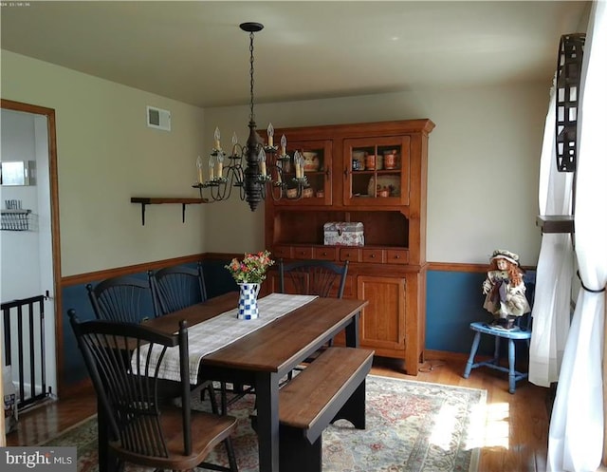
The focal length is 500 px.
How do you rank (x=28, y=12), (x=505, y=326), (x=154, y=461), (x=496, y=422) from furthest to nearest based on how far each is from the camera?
(x=505, y=326) → (x=496, y=422) → (x=28, y=12) → (x=154, y=461)

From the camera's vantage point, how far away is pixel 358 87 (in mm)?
4141

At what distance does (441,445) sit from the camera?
113 inches

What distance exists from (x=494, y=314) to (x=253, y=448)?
210cm

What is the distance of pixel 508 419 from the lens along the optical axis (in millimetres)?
3211

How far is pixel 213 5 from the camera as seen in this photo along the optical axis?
240 cm

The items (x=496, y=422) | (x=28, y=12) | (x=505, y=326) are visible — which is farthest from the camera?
(x=505, y=326)

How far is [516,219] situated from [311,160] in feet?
5.86

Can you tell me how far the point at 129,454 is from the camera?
2.00 metres

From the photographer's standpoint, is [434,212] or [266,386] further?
[434,212]

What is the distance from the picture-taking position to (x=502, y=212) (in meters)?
4.13

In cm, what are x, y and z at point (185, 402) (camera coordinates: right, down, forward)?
(-45, 64, 191)

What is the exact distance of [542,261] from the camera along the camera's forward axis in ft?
9.41

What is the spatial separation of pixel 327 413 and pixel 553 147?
7.32ft

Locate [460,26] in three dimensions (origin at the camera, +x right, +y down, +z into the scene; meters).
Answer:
(0.86, -1.14, 2.70)

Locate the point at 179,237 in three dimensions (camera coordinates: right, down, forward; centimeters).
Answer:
(-120, 2, 480)

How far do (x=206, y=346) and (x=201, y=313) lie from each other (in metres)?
0.67

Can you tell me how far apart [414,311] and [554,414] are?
1.82 meters

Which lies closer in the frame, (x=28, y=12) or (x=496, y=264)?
(x=28, y=12)

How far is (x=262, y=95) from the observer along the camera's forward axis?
445 cm

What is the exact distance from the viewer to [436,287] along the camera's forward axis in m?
4.33

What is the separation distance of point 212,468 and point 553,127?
113 inches

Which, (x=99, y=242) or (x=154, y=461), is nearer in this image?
(x=154, y=461)
